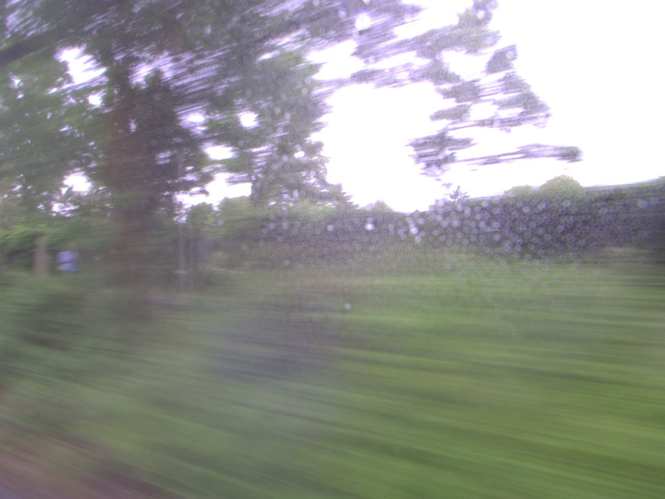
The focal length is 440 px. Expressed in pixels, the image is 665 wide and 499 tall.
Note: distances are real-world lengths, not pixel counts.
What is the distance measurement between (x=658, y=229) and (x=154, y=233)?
8.80 meters

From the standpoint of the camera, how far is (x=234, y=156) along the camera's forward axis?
6440 millimetres

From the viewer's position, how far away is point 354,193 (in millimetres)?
72121

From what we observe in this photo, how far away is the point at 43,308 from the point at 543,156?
12.8 meters

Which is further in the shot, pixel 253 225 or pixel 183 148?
pixel 253 225

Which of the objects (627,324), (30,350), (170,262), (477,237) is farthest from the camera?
(170,262)

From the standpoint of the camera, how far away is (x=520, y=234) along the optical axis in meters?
9.21

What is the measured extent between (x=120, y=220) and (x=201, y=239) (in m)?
10.8

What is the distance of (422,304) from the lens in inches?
81.8

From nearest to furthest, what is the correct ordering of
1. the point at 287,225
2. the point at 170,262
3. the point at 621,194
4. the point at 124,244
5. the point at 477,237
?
the point at 124,244, the point at 621,194, the point at 477,237, the point at 287,225, the point at 170,262

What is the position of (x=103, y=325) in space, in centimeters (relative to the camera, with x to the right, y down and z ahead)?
(-257, 82, 496)

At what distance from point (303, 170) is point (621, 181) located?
36.1 ft

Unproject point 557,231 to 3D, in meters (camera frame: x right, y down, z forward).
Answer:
(4.53, -0.34, 8.91)

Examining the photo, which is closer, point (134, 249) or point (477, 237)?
point (134, 249)

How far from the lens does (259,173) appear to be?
1556 centimetres

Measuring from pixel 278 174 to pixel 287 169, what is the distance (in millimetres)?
578

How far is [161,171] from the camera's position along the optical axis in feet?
16.4

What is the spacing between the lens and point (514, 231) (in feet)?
30.6

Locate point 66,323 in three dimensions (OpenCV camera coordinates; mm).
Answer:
(-2775, 741, 4600)

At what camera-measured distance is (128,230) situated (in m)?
4.72

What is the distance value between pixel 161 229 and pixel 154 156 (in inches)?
35.0

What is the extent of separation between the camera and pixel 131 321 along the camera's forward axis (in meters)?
4.80

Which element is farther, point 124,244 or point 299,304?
point 124,244
